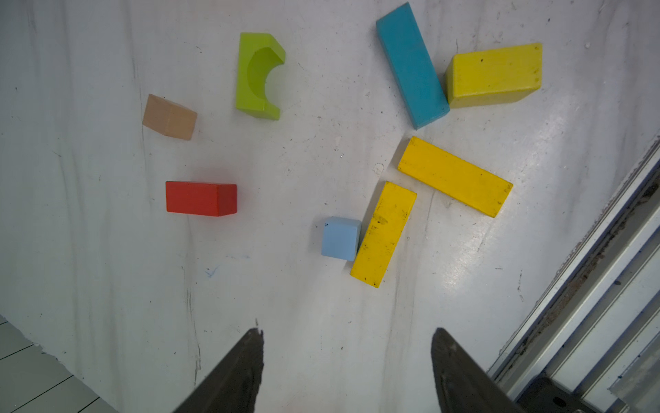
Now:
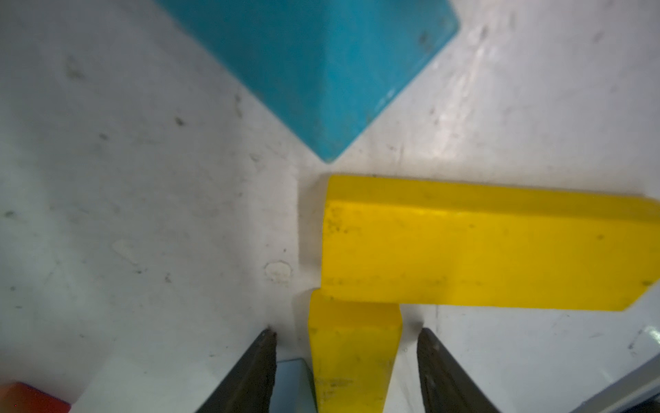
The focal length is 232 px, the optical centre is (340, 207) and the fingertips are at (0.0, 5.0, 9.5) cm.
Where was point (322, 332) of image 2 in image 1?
[387, 183]
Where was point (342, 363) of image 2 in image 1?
[386, 205]
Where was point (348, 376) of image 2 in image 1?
[387, 217]
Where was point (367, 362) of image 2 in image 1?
[398, 209]
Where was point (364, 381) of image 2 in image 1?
[389, 223]
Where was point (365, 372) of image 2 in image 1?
[392, 216]
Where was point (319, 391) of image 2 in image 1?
[370, 225]
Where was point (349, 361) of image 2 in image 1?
[391, 206]
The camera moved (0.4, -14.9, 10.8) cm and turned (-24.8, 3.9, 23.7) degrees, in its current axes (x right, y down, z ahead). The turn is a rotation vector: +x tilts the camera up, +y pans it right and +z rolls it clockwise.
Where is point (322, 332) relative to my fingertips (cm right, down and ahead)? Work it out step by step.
In image 1: (387, 183)
Lens distortion: small
With the camera's turn undone = (387, 183) rotated by (24.8, -3.9, -23.7) degrees = (339, 56)
Disparity in y = 56 - 332 = -276 px
Pixels from centre = 56 - 207 = -151 px
Depth = (focal length * move down - pixels from centre * move ahead) / disparity = (232 * (-14.9) - (-151) * 10.8) / (-276) = (-3456.8 - (-1630.8)) / (-276) = -1826 / (-276) = 6.6 cm
Right of the camera: about -0.5 cm
Down from the camera: about 3.4 cm
Offset = (right, down, depth) - fingertips = (-0.5, 3.4, 6.6) - (0.0, 5.0, 9.5) = (-0.5, -1.6, -2.9) cm
Between the fingers? no
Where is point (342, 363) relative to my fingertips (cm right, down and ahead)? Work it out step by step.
In image 1: (386, 205)
Lens distortion: small
With the camera's turn undone = (386, 205) rotated by (24.8, -3.9, -23.7) degrees = (347, 83)
Disparity in y = 83 - 363 = -280 px
Pixels from centre = 83 - 207 = -124 px
Depth = (focal length * move down - pixels from centre * move ahead) / disparity = (232 * (-14.9) - (-124) * 10.8) / (-280) = (-3456.8 - (-1339.2)) / (-280) = -2117.6 / (-280) = 7.6 cm
Right of the camera: about 0.0 cm
Down from the camera: about 4.8 cm
Offset = (right, down, depth) - fingertips = (0.0, 4.8, 7.6) - (0.0, 5.0, 9.5) = (0.0, -0.2, -1.9) cm
Between the fingers? maybe
